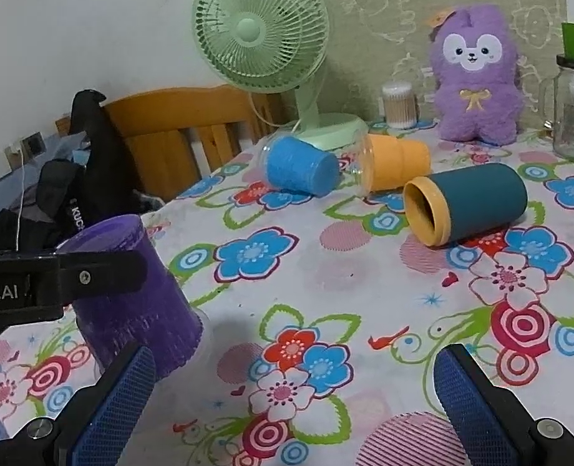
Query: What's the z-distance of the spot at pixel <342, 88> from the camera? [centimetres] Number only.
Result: 69.5
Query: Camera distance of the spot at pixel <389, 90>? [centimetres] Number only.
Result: 60.5
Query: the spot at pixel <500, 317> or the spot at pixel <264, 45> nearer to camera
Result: spot at pixel <500, 317>
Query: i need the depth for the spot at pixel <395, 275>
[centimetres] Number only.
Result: 30.7
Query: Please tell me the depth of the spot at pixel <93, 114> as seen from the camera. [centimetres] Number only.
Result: 95.0
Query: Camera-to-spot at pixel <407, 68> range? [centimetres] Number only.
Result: 60.9
